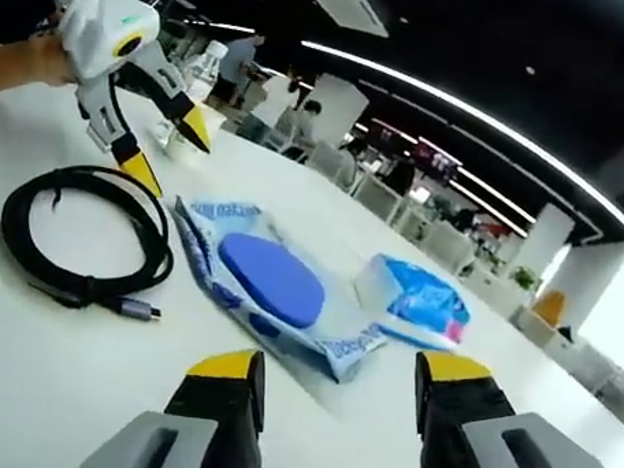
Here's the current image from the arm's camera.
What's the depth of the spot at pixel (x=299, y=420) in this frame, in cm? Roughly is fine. 14 centimetres.
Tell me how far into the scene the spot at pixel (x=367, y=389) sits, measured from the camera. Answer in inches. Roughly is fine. 8 inches.
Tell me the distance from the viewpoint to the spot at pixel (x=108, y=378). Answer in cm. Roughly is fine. 9 centimetres.
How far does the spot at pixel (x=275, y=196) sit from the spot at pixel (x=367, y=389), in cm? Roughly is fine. 40 centimetres.
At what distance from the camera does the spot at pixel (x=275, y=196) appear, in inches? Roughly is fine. 21 inches.
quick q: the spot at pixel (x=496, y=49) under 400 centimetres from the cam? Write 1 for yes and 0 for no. 1
